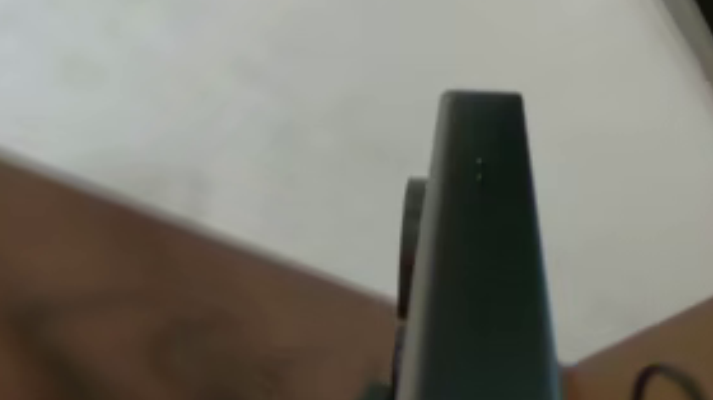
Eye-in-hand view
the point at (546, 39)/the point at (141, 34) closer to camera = point at (141, 34)
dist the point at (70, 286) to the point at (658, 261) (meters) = 0.67
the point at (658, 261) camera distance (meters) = 0.94
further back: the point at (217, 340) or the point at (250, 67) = point at (217, 340)
